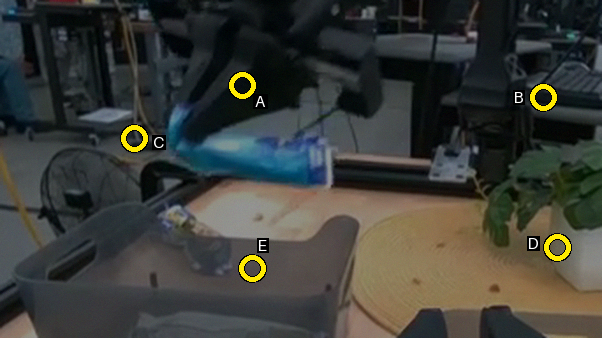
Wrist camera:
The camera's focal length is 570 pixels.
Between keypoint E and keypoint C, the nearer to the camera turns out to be keypoint E.
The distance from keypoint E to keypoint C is 403.5 cm.
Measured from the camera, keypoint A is 37.5 cm away.
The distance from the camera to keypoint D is 48.9 cm.
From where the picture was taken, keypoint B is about 106.8 cm away.
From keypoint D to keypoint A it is 31.7 cm.
